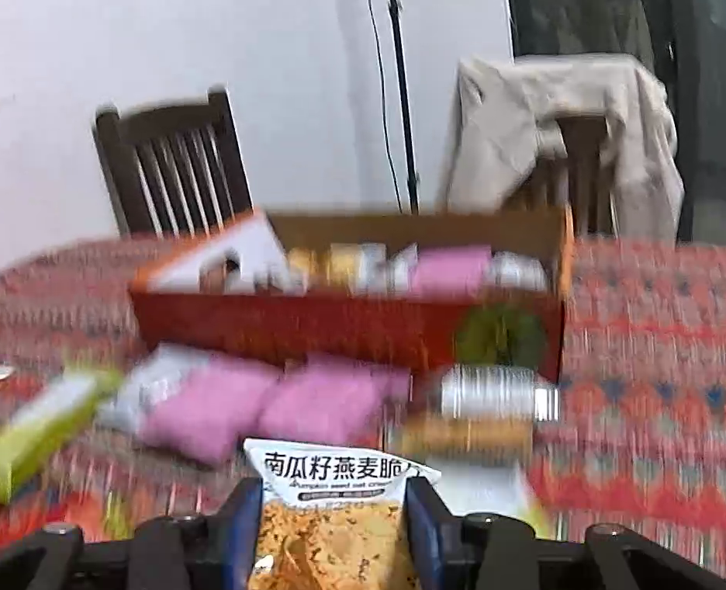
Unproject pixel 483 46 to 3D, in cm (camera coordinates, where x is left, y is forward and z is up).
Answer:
(-40.0, 175.3, 82.5)

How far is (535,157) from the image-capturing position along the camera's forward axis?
1.212m

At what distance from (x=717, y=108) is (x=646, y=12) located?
1.582 feet

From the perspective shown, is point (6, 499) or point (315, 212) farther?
point (315, 212)

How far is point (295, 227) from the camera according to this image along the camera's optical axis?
1.988 feet

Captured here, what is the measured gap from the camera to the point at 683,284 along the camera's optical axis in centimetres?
48.9

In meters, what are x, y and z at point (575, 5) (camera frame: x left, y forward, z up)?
(-0.809, 1.890, 1.112)

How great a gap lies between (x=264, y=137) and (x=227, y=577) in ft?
4.971

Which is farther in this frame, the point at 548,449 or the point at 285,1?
the point at 285,1

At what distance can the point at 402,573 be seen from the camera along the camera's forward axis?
0.107 metres

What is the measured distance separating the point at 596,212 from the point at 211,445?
1.124 m

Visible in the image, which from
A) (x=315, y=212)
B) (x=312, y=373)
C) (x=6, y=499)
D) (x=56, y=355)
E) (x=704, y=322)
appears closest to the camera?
(x=6, y=499)

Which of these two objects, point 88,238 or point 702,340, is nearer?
point 702,340

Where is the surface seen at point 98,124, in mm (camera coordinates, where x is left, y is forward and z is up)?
(477, 945, 322)

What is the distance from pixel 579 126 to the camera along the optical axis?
116.6 cm

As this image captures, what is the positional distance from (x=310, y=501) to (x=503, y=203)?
1239mm

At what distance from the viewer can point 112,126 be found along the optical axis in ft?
3.120

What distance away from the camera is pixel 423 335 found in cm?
35.2

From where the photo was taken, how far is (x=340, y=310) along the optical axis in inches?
14.39

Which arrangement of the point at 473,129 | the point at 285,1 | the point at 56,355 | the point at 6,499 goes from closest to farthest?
the point at 6,499 → the point at 56,355 → the point at 473,129 → the point at 285,1

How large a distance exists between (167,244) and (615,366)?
641 millimetres

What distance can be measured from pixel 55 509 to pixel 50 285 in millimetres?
512

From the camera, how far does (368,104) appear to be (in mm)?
1971
